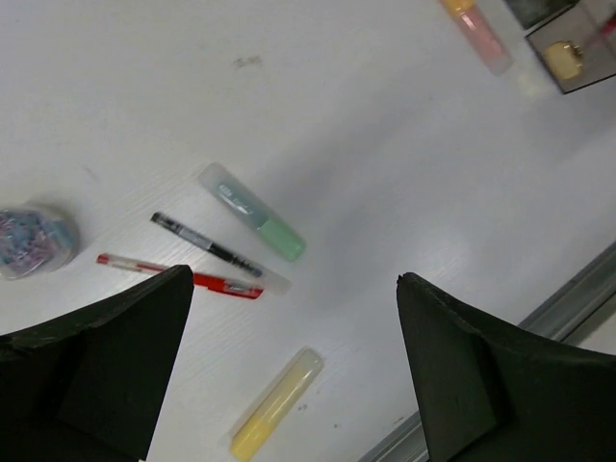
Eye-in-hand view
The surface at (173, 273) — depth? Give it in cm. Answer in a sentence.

Looking through the camera, the surface at (173, 273) is about 13.5 cm away.

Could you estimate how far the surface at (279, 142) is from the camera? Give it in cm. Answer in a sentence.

The surface at (279, 142) lies at roughly 36.1 cm from the camera.

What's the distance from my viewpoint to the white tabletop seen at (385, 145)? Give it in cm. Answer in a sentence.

The image puts the white tabletop seen at (385, 145) at a depth of 37.9 cm.

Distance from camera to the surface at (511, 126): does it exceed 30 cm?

yes

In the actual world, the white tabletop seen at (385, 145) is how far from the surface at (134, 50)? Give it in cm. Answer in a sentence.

Measured in 3D, the distance from the white tabletop seen at (385, 145) to the surface at (134, 50) is 24.9 cm.

